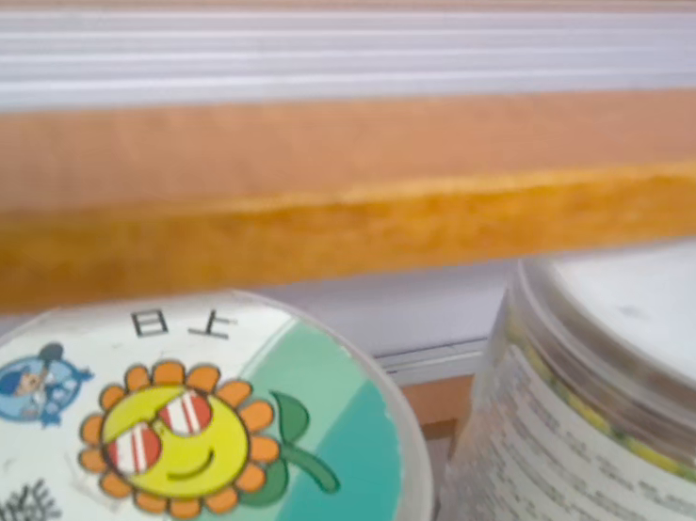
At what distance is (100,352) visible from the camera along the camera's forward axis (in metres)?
0.088

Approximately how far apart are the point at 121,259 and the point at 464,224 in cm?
3.3

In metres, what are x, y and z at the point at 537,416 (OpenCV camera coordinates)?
(0.040, 0.033, 0.142)

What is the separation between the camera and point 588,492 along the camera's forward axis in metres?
0.135

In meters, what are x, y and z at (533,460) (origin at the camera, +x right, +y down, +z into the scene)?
(0.041, 0.043, 0.145)

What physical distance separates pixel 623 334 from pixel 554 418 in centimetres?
2.4

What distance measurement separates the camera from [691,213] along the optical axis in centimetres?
7.7

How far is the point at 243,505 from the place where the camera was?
0.073 metres

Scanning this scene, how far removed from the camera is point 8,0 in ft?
0.352

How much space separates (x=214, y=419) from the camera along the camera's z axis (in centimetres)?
8.2

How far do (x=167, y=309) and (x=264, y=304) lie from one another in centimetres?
1.5

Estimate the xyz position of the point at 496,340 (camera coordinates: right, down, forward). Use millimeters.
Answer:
(35, 19, 157)

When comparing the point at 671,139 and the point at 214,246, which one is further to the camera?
the point at 671,139

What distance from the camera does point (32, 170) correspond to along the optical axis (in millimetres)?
53

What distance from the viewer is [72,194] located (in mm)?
51

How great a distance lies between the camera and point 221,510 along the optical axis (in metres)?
0.073

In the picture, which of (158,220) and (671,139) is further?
(671,139)

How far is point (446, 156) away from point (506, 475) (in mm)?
108

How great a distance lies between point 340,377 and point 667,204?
0.144 ft
